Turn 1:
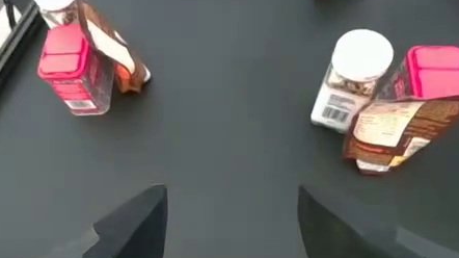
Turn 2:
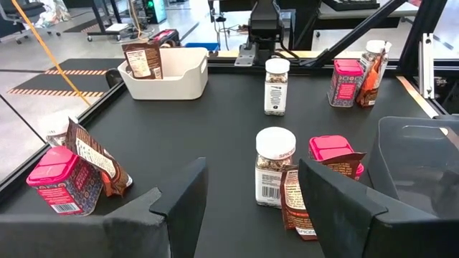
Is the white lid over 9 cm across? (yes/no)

No

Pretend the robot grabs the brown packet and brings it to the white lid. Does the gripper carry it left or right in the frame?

Right

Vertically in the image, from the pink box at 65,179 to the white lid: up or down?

Up

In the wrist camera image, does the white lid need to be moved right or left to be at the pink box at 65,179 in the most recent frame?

Left

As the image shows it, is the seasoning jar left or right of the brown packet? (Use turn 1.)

Right

